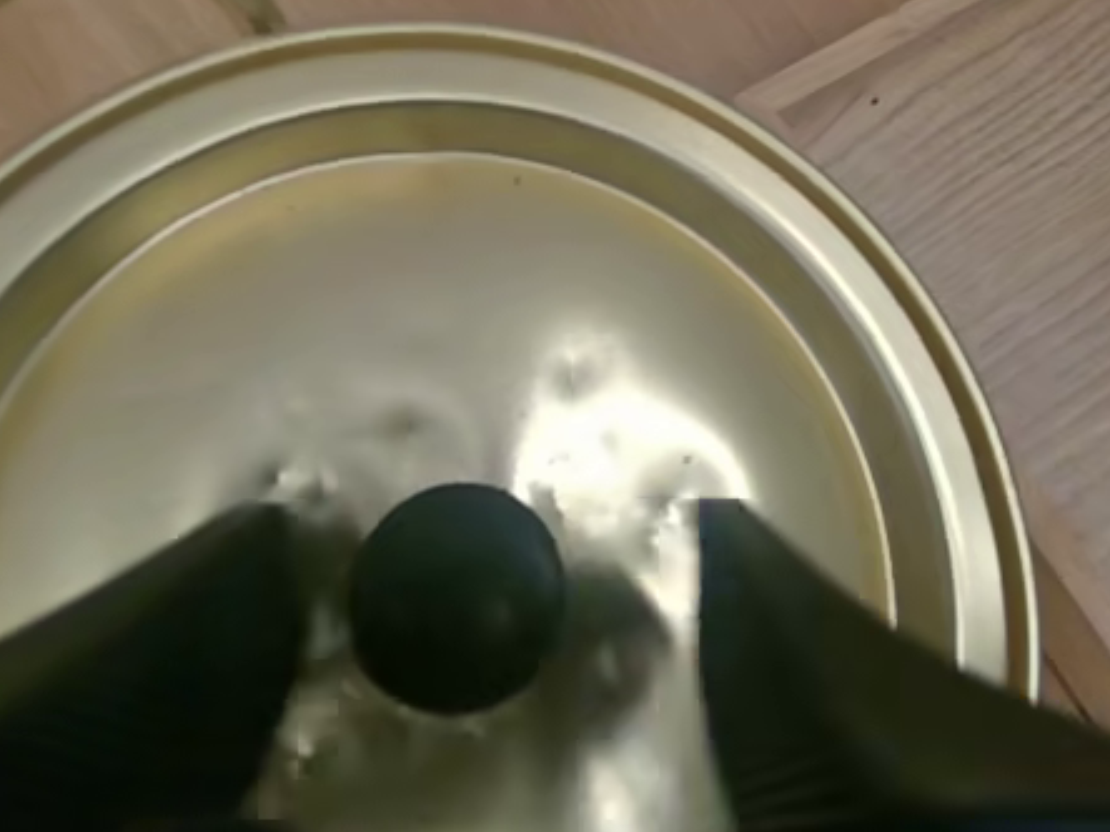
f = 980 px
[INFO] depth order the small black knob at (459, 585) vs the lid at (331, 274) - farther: the lid
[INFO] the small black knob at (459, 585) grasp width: 2.3 cm
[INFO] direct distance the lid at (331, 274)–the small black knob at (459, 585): 5.7 cm
